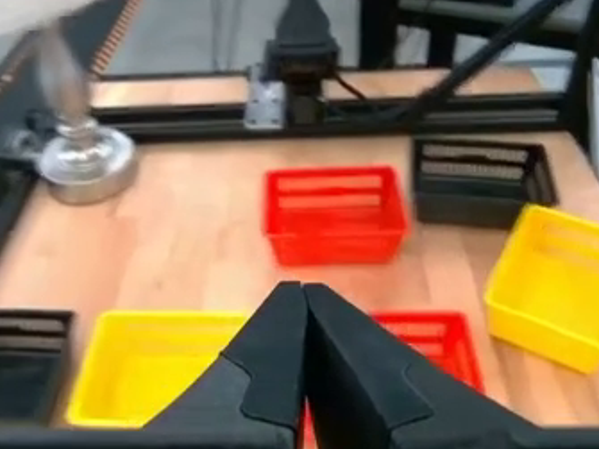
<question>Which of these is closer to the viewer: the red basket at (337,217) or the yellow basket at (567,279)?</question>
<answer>The yellow basket.</answer>
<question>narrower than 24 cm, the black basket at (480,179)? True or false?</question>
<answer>True.</answer>
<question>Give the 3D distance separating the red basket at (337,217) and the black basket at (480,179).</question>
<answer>Around 18.7 cm.</answer>
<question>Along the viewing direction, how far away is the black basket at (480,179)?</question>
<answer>Around 70.6 cm.</answer>
